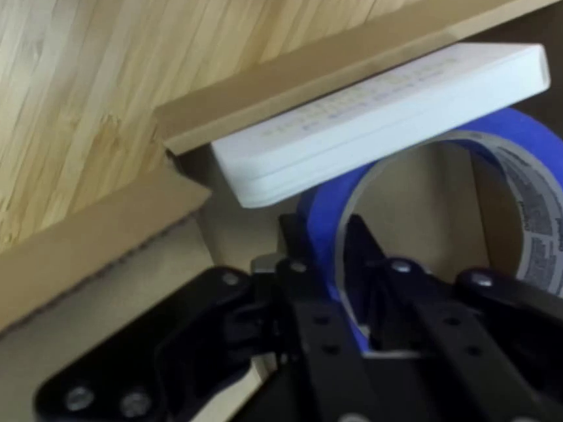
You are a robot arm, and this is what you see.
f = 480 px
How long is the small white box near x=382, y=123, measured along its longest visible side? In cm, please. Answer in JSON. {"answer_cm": 9.5}
